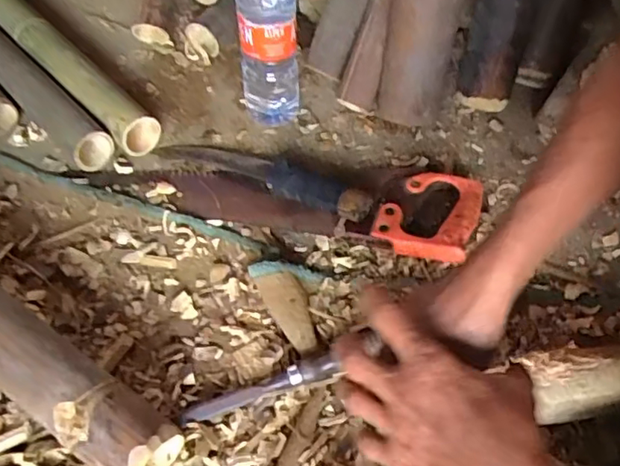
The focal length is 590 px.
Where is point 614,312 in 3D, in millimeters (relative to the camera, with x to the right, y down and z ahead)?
(321, 84, 600)

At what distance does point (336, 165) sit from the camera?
28.97 inches

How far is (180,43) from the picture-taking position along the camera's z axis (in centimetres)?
88.4

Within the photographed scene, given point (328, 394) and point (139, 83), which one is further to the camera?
point (139, 83)

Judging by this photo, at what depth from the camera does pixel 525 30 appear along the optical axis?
698 mm

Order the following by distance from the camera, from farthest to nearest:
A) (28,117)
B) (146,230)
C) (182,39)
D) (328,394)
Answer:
(182,39) → (28,117) → (146,230) → (328,394)

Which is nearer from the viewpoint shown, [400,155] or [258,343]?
[258,343]

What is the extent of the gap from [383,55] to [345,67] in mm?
53

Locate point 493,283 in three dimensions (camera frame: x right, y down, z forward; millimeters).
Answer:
(126, 35, 398)

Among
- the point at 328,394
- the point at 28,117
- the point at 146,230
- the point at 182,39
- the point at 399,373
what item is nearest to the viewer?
the point at 399,373

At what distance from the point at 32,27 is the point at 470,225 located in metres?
0.637

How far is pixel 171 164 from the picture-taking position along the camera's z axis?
2.489 feet

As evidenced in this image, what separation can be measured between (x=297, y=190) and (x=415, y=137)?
0.613 ft

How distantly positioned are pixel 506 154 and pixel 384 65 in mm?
193

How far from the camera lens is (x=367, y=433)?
15.76 inches

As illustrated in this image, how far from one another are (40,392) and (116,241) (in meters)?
0.219

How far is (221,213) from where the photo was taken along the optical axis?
27.55 inches

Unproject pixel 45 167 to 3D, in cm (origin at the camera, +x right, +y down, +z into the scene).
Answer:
(-32.7, -7.9, 76.5)

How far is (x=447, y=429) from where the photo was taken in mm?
340

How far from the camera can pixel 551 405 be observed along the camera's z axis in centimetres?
49.2

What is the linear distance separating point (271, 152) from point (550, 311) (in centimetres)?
38.5

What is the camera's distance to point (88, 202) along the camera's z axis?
720mm

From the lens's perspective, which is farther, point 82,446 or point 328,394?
point 328,394
